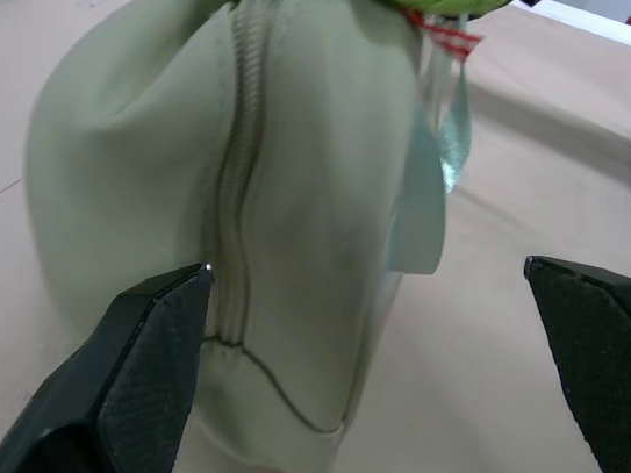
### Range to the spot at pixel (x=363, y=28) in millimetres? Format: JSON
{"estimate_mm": 103}

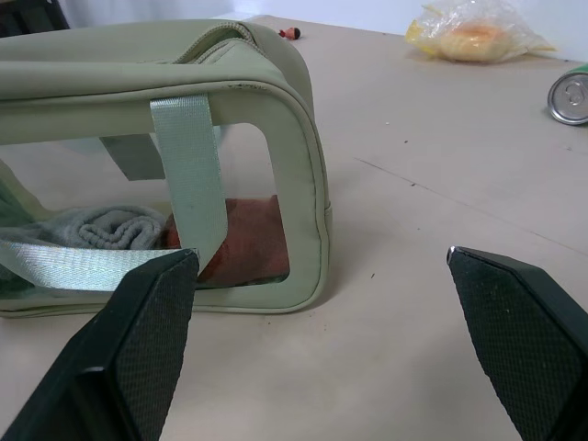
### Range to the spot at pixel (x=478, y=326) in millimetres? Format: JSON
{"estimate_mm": 87}

